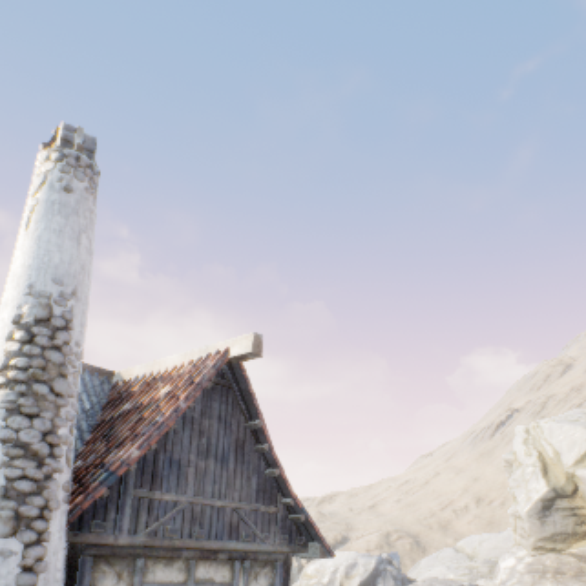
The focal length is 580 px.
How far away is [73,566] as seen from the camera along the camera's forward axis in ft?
21.4

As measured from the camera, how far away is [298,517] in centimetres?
900

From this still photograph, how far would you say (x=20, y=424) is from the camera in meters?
6.06

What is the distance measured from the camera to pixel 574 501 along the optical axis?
32.3m

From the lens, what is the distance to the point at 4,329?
658 centimetres

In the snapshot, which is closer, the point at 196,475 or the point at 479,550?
the point at 196,475

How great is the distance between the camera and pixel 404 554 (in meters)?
49.7

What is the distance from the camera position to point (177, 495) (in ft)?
25.1

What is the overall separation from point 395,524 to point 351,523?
5.81 metres

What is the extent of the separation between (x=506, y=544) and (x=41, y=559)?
41.7m

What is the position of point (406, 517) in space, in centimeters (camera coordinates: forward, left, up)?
(6133, -1267, -2521)

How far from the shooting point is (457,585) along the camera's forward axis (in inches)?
1276

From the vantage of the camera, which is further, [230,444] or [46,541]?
[230,444]

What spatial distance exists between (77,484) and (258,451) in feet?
9.65

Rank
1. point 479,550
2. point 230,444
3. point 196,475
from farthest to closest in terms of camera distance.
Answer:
point 479,550 → point 230,444 → point 196,475

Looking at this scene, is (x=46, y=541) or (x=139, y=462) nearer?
(x=46, y=541)

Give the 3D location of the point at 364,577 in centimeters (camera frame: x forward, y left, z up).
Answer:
(3389, -448, -1791)

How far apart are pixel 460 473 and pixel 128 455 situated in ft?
238

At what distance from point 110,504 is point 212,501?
1620 millimetres

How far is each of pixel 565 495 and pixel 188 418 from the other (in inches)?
1249

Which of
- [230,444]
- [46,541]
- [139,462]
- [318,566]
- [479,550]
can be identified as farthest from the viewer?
[479,550]

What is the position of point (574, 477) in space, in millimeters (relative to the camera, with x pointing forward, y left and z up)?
(32101, -16410, -10829)

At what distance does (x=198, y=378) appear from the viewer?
823cm
